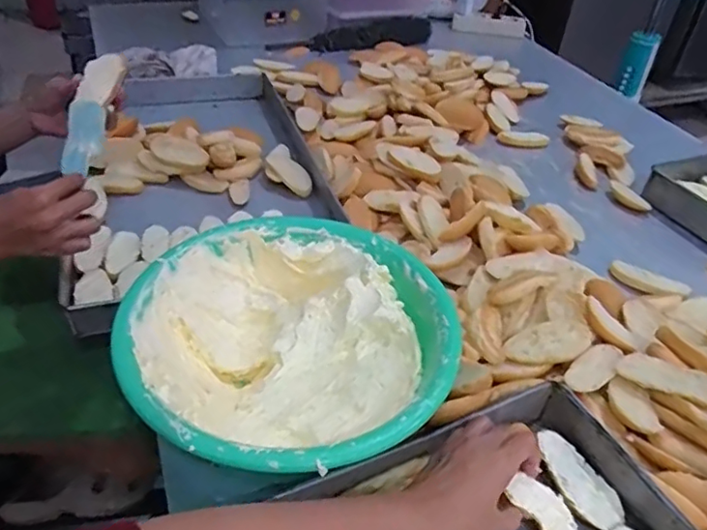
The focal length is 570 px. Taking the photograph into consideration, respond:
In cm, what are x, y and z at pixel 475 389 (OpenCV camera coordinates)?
(11.4, 11.7, 53.7)

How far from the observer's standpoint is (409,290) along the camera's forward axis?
23.77 inches

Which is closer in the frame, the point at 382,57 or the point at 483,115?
the point at 483,115

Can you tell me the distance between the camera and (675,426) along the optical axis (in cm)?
54.6

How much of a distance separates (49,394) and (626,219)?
2.814 ft

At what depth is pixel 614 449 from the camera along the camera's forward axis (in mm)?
516

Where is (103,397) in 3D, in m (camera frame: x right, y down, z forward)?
(-0.300, 0.159, 0.686)

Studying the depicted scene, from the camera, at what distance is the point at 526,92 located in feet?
3.916

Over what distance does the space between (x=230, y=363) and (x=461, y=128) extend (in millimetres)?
659

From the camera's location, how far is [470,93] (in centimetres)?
113.3

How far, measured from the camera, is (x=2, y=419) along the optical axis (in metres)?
0.636

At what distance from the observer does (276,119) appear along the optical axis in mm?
1043

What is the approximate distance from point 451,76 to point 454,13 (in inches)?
18.36

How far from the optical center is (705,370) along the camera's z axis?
565 mm

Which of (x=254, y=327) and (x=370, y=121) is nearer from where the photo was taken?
(x=254, y=327)

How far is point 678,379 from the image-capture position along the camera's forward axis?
561 millimetres

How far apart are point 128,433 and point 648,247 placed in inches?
30.68

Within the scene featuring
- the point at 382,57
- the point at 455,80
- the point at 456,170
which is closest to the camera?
the point at 456,170

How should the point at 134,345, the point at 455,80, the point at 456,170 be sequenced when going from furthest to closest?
1. the point at 455,80
2. the point at 456,170
3. the point at 134,345

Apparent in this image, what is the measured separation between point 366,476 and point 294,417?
0.297 ft

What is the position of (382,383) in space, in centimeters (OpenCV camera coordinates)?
(2.8, 11.6, 56.0)

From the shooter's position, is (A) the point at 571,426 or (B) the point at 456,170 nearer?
(A) the point at 571,426

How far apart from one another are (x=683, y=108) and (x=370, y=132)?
183.0cm
